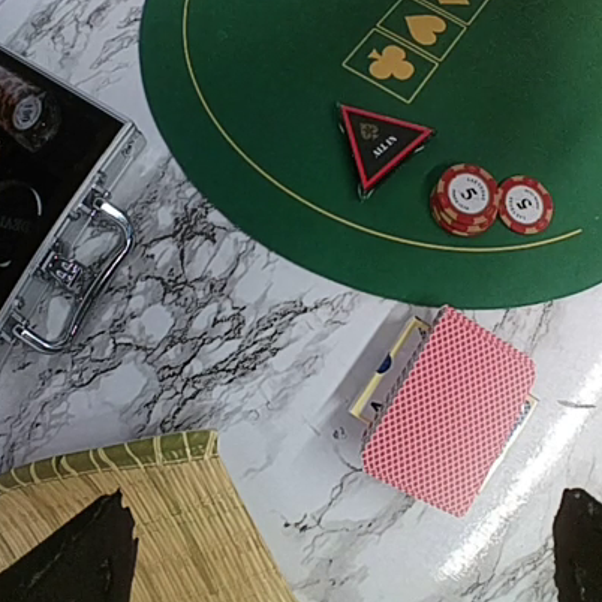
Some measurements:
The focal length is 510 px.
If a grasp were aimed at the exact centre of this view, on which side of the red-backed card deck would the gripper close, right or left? left
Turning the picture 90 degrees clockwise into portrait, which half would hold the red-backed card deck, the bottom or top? bottom
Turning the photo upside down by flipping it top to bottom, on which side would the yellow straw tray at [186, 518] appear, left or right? left
